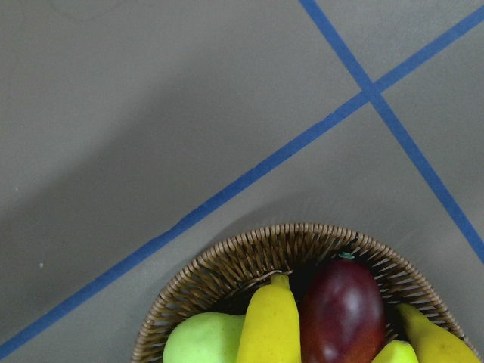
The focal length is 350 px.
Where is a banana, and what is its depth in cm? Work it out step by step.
Pixel: (269, 338)
Endpoints: (245, 318), (298, 318)
Size in pixels = 298 - 245 = 53 px
True size ≈ 3.2 cm
Depth = focal length * true size / size in pixels = 350 * 3.2 / 53 = 21.1 cm
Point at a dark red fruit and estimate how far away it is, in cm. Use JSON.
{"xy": [342, 314], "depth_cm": 21.5}
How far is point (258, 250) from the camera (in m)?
0.252
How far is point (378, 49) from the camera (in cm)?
27.2
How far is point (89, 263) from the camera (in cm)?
27.9
